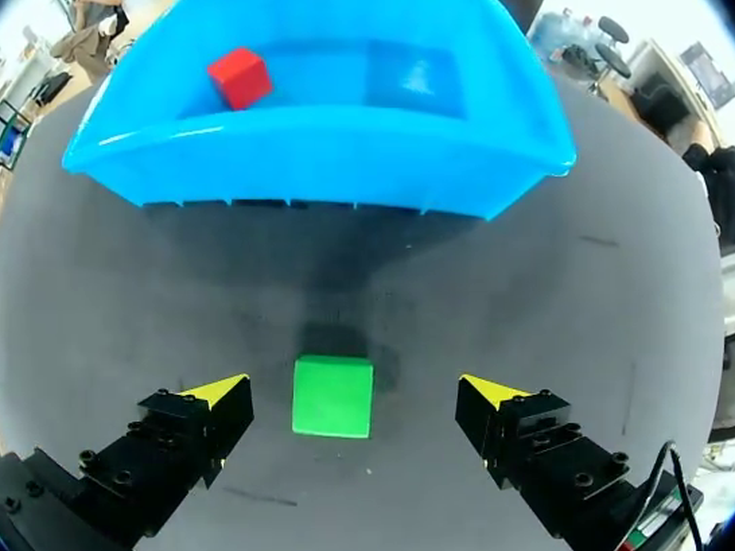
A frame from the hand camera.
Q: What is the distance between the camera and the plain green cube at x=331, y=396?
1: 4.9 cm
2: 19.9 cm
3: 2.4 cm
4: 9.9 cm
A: 4
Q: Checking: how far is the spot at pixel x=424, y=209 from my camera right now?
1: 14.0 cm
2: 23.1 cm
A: 1
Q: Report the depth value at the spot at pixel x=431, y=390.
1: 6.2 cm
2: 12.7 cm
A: 2
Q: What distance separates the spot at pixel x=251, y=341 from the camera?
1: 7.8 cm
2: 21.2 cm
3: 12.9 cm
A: 3
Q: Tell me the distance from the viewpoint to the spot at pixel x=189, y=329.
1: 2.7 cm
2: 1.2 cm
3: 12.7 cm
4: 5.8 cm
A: 3
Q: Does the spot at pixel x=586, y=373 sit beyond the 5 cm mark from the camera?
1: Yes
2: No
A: 1
